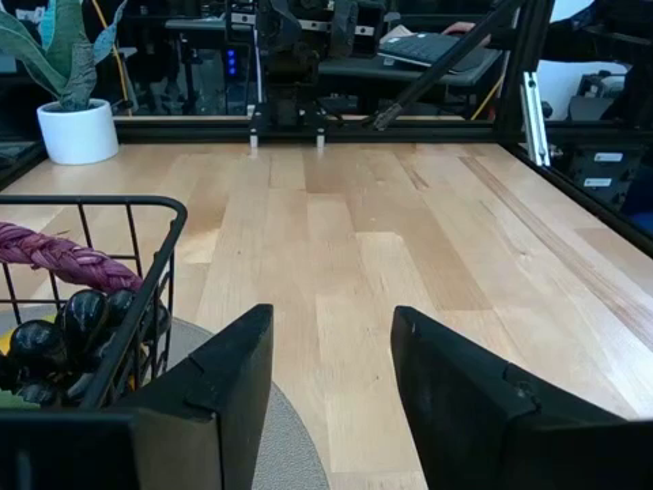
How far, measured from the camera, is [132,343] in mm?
159

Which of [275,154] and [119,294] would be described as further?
[275,154]

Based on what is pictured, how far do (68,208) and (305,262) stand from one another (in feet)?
1.040

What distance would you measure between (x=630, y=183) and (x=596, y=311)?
681mm

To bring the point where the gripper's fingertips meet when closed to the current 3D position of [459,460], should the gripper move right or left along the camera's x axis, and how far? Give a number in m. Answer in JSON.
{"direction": "right", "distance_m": 0.019}

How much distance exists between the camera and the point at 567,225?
0.544 m

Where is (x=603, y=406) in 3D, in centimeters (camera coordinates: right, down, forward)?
(18.1, 10.6, 29.9)

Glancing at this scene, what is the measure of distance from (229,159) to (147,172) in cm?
12.9

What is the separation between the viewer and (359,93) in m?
1.100

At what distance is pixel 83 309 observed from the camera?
0.595 ft

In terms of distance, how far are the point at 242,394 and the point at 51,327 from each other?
0.453ft

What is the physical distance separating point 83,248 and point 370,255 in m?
0.297

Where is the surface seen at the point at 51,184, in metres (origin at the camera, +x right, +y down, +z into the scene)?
(-0.393, -0.086, 0.596)

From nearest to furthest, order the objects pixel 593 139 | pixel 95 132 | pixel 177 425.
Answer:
pixel 177 425 < pixel 95 132 < pixel 593 139

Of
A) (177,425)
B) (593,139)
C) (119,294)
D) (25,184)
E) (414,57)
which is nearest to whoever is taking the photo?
(177,425)

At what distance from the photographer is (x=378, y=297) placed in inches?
15.51

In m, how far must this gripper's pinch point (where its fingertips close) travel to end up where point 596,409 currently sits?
0.058

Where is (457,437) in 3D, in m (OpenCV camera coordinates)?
(0.021, 0.031, 0.073)

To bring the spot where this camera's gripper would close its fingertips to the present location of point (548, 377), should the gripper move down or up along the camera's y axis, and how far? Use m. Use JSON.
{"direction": "down", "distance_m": 0.074}

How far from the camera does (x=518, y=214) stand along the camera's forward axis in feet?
1.855

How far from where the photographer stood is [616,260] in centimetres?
47.5

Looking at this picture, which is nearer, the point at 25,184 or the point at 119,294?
the point at 119,294

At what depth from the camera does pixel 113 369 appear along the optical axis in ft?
0.425

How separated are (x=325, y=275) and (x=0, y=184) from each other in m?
0.492

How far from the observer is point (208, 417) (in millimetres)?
56

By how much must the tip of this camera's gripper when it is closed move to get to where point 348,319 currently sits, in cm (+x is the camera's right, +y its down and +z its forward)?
(1.6, 4.1, 25.6)
